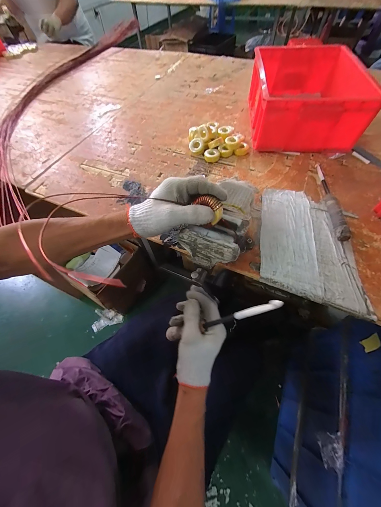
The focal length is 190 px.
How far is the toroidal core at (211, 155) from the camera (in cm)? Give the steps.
Opposite edges: (203, 155), (220, 155)
True span ≈ 5.3 cm
Span in the image = 220 - 203 = 17 px
Distance from the camera = focal length · true span / span in the image = 190 · 5.3 / 17 = 59.2 cm
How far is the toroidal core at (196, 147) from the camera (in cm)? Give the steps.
Opposite edges: (197, 137), (197, 155)
True span ≈ 5.8 cm
Span in the image = 155 - 137 = 18 px
Distance from the camera = focal length · true span / span in the image = 190 · 5.8 / 18 = 61.2 cm
